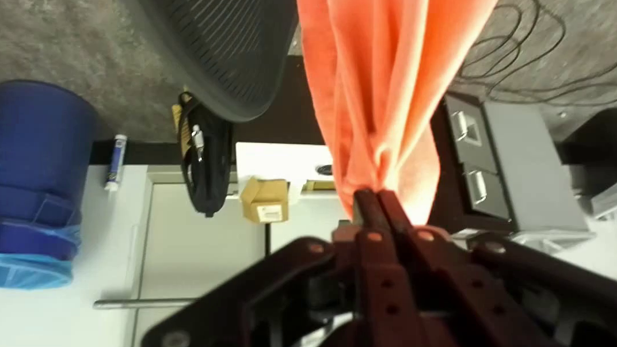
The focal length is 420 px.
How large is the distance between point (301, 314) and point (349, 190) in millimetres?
65

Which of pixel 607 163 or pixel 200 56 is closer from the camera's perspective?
pixel 200 56

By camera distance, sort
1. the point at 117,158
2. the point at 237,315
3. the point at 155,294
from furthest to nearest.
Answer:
the point at 117,158
the point at 155,294
the point at 237,315

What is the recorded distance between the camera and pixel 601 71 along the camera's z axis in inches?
84.17

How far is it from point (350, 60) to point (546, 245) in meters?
2.30

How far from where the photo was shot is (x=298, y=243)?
0.399 ft

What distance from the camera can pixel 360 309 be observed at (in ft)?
0.30

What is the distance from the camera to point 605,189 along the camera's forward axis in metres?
2.42

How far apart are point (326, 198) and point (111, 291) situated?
1.17 meters

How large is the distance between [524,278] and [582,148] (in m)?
2.94

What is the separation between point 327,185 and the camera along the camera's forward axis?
86.10 inches

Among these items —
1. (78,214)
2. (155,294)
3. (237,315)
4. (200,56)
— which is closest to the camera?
(237,315)

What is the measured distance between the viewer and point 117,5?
1612mm

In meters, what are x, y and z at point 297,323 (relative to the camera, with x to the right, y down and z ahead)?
(-0.003, 0.044, 0.123)

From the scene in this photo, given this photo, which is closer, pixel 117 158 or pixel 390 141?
pixel 390 141

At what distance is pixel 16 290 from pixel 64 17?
1305 millimetres

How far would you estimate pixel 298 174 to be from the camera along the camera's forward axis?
1792mm

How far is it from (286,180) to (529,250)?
171.8cm

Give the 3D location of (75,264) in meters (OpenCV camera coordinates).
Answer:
(-1.171, 0.459, 2.086)

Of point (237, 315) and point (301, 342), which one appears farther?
point (301, 342)

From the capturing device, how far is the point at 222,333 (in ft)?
0.29

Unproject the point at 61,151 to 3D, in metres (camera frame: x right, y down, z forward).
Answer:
(-1.161, -0.105, 1.941)

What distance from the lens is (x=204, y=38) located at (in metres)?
0.41
